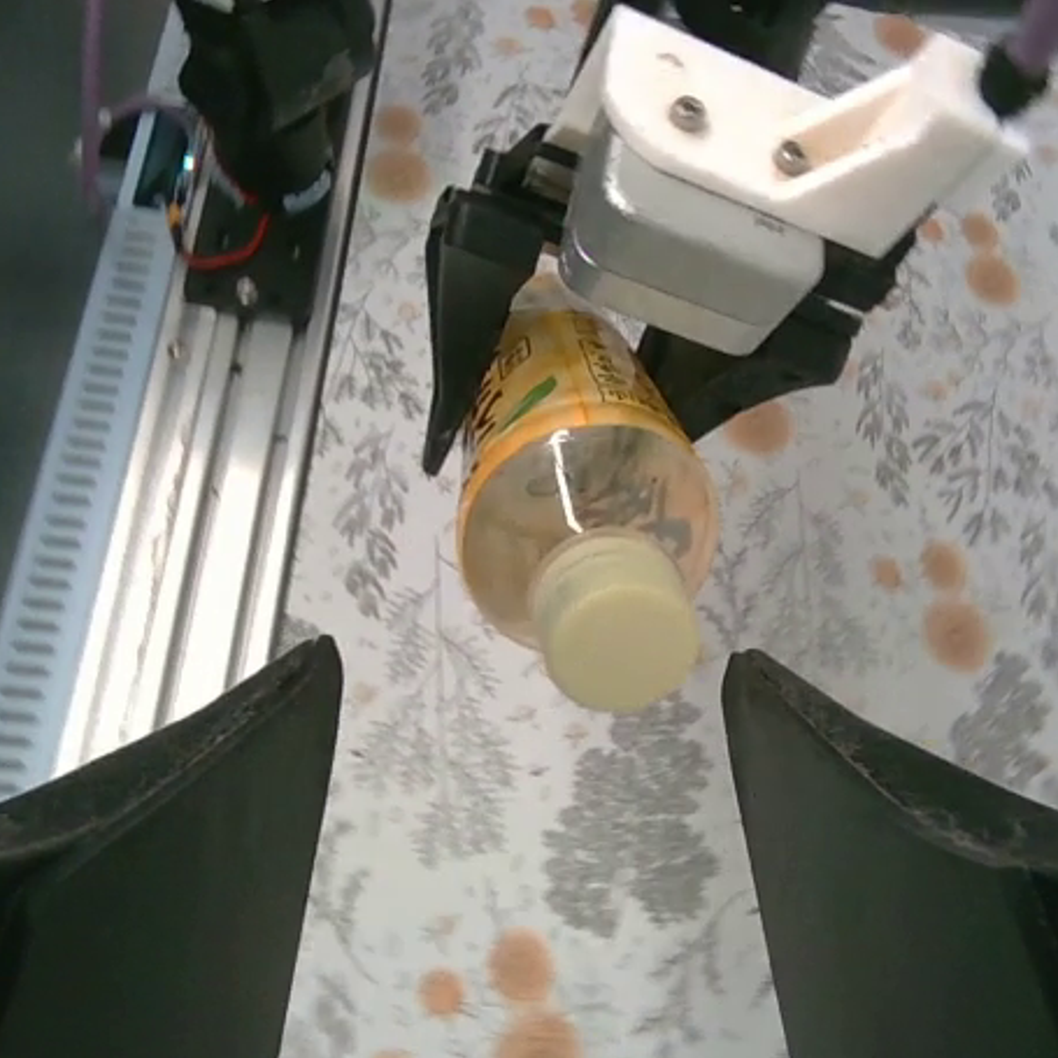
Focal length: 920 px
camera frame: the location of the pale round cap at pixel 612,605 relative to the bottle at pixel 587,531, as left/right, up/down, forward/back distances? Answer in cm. Right by 0.4 centimeters, then down by 1.4 centimeters, then back by 1.4 centimeters.
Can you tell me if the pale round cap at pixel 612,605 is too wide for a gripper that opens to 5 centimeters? Nope.
